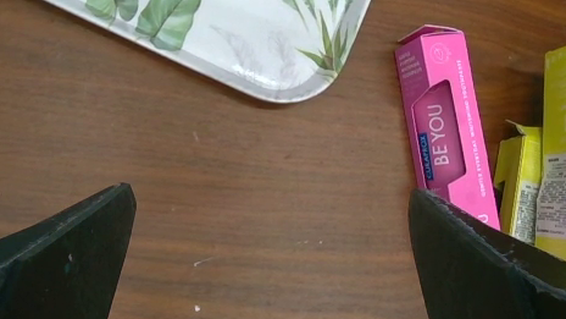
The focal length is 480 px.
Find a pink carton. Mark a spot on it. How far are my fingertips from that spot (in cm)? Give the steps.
Where the fingertips would meet: pixel (269, 197), depth ≈ 14.8 cm
Pink carton: pixel (432, 59), depth ≈ 30.3 cm
Ahead = object depth - fingertip depth = 30.3 - 14.8 = 15.5 cm
Right of the fingertips ≈ 9.5 cm
Down from the fingertips ≈ -6.2 cm
Distance = √(ahead² + right² + down²) = √(15.5² + 9.5² + (-6.2)²) = 19.2 cm
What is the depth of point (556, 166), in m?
0.296
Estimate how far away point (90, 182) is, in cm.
27.8
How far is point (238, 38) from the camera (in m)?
0.306
